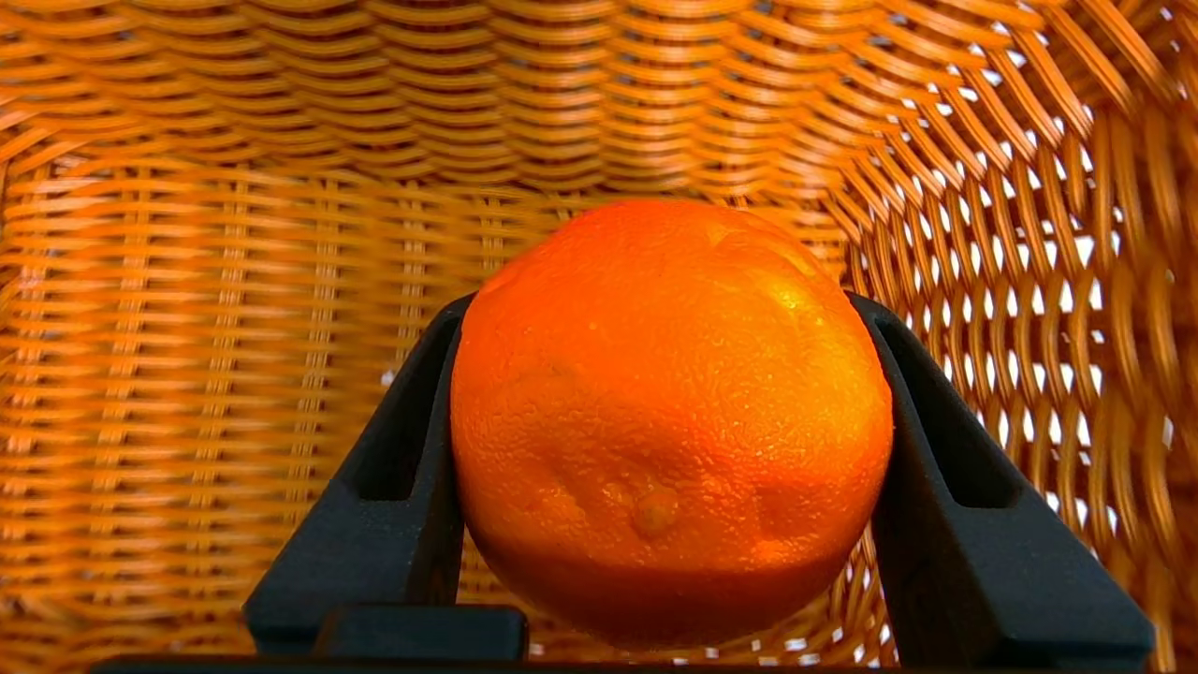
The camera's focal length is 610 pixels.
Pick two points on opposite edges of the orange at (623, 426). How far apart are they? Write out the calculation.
Physical size ≈ 6.6 cm
Opposite edges: (453, 441), (890, 403)
Size in pixels = √((890 − 453)² + (441 − 403)²) = 439 px
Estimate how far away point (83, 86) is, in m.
0.13
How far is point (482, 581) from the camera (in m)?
0.17
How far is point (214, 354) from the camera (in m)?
0.16
